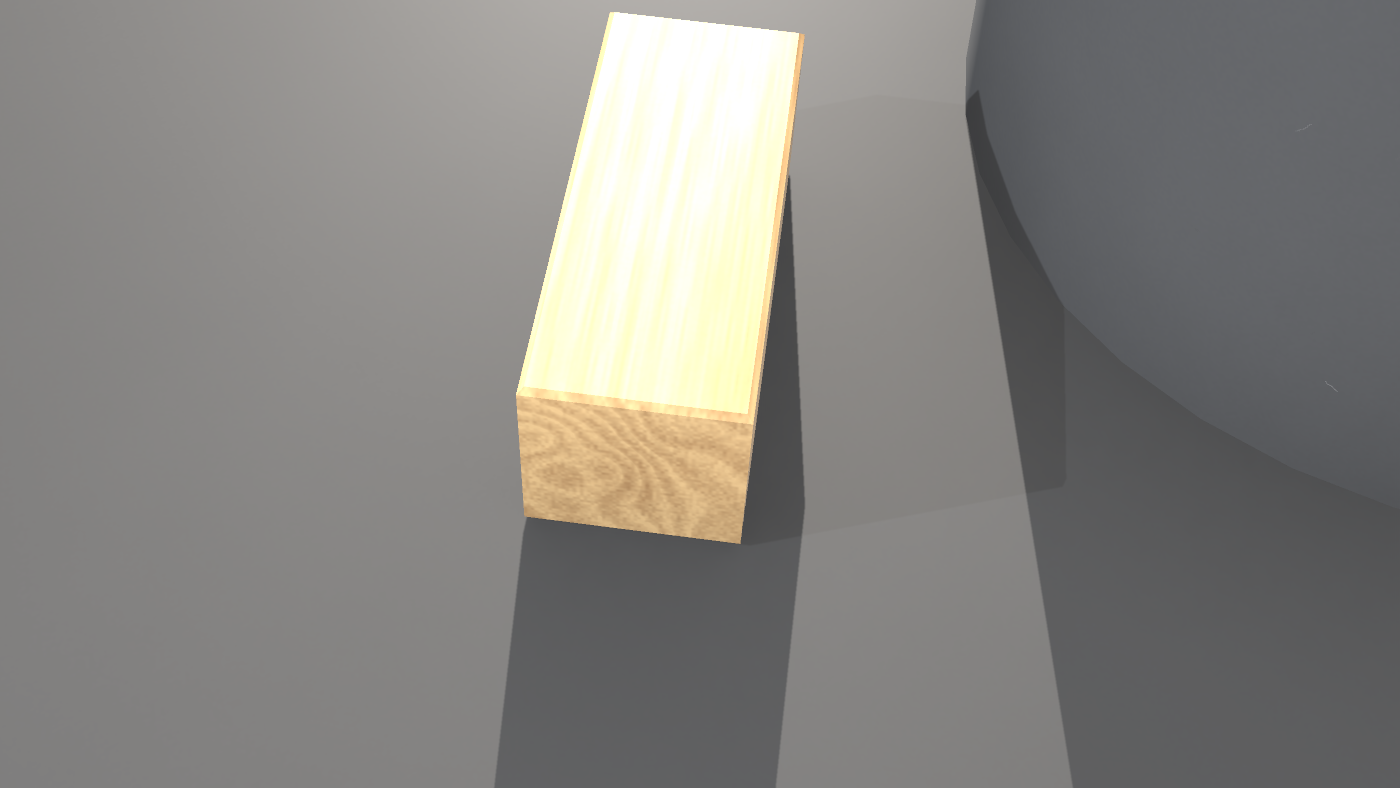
Prompt: Find the true width of the block.
Response: Approximately 1.2 inches.

Prompt: What's the distance from my viewpoint to the block?
Response: Approximately 8.7 inches.

